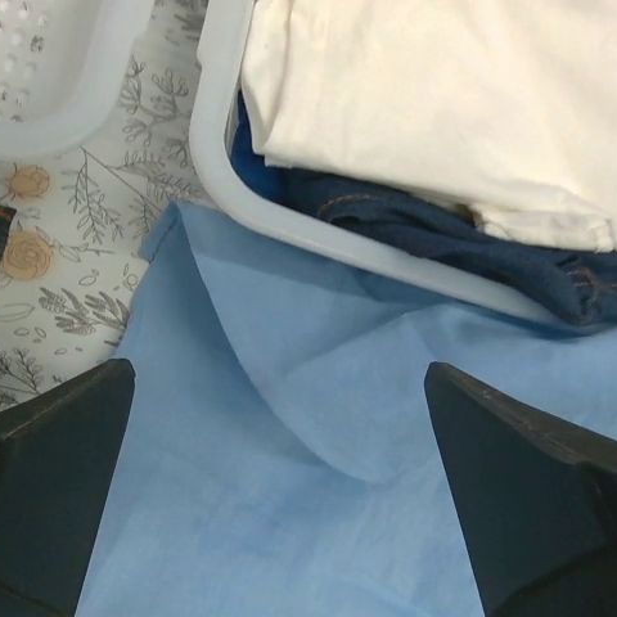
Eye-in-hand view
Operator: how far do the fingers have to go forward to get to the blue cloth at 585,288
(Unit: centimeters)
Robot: 8.4cm
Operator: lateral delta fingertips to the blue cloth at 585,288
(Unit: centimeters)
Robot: 14.9cm right
